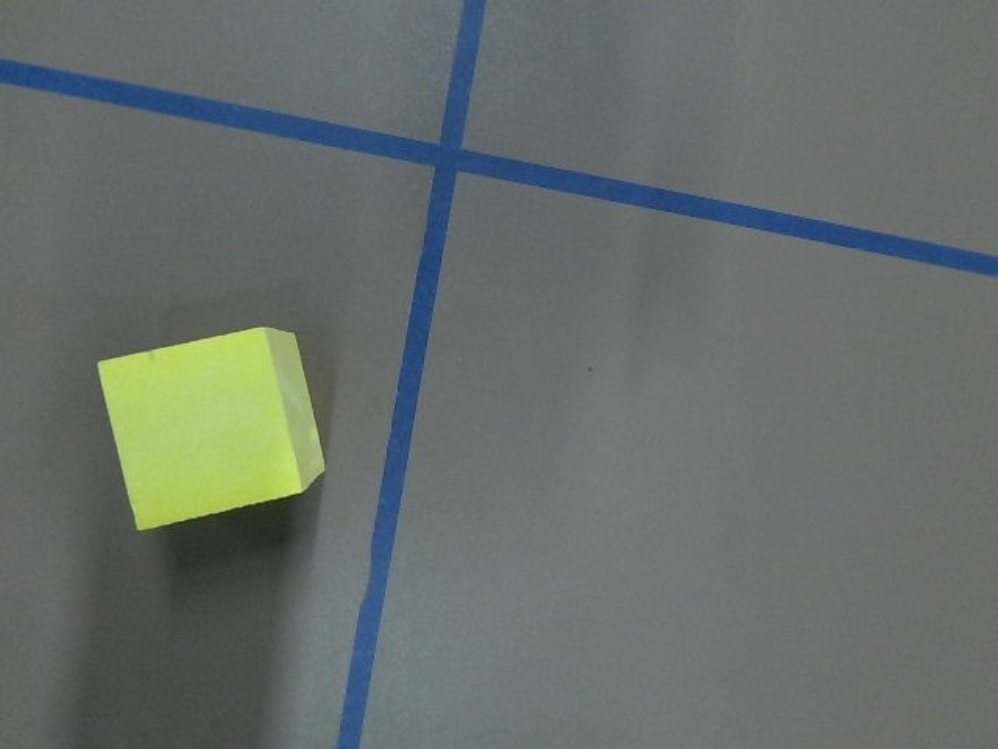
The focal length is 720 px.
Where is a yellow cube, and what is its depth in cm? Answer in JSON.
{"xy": [212, 420], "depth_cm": 25.9}
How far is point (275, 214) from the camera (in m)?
0.32
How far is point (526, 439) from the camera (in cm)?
33.2
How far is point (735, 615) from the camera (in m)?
0.34
